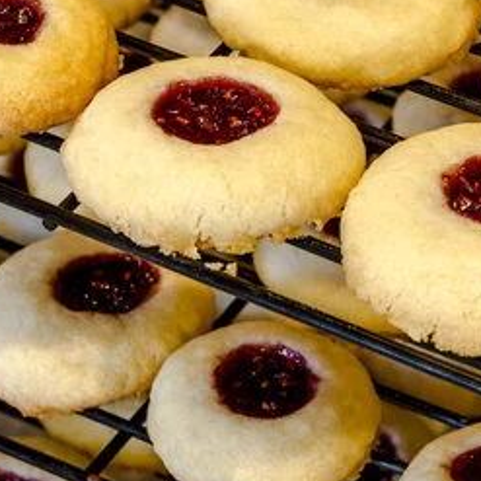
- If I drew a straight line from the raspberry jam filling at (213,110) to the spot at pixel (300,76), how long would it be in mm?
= 22
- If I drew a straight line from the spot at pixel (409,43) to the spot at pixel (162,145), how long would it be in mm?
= 52
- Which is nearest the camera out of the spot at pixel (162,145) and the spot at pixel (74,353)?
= spot at pixel (162,145)
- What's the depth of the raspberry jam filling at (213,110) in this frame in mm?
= 386
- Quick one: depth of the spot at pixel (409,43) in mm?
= 402
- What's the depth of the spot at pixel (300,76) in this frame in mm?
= 402
